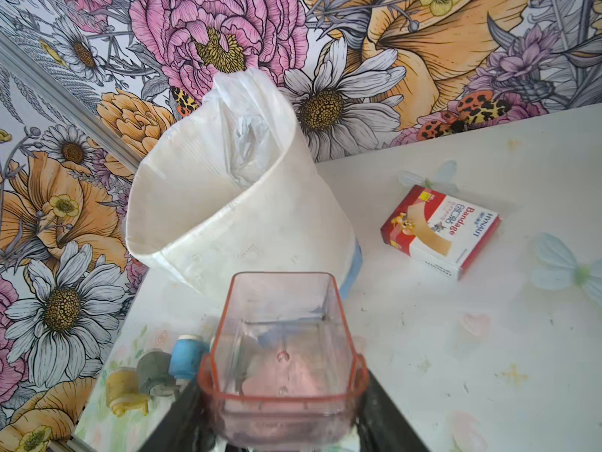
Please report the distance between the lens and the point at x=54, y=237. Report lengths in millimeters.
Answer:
596 millimeters
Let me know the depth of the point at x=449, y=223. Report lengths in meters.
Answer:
0.419 meters
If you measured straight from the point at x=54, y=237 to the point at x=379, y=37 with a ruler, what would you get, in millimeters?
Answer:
838 millimeters
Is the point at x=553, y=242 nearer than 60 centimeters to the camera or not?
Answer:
Yes
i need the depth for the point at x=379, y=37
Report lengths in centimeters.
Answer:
44.9 centimeters
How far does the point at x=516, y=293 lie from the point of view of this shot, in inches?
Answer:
14.8 inches
